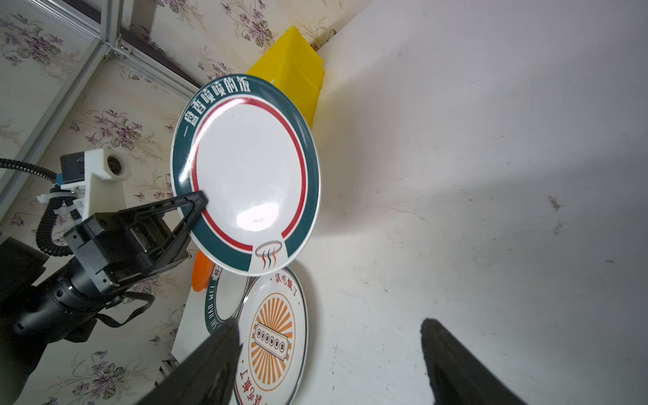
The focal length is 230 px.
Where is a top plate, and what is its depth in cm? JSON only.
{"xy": [244, 155], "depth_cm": 22.9}
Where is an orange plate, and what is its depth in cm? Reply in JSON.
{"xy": [203, 267], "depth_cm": 57.6}
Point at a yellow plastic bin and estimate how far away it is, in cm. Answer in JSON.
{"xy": [289, 66], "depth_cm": 39.9}
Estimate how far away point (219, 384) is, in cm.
7.7
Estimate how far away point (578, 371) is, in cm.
13.2
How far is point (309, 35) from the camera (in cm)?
56.0
